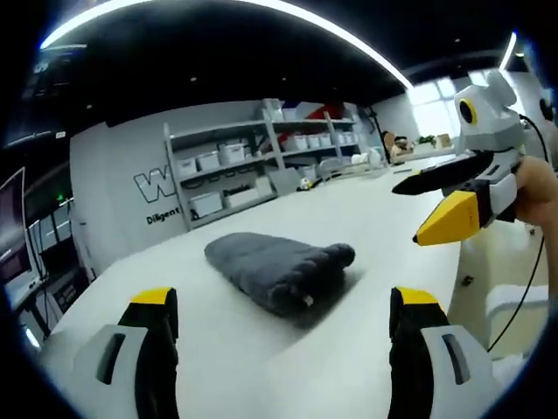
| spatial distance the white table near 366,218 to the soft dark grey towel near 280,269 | 30 cm |
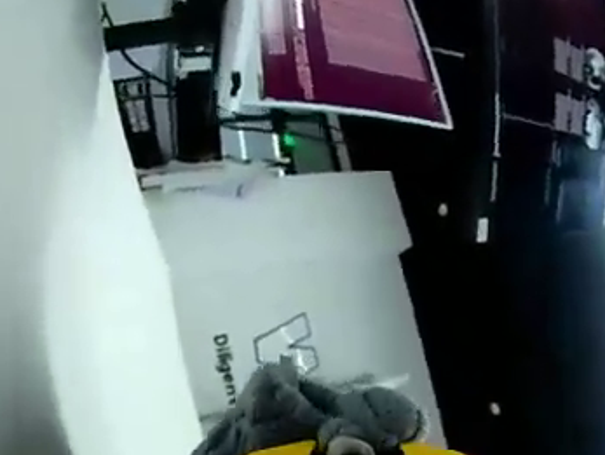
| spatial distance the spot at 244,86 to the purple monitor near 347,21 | 16 cm |
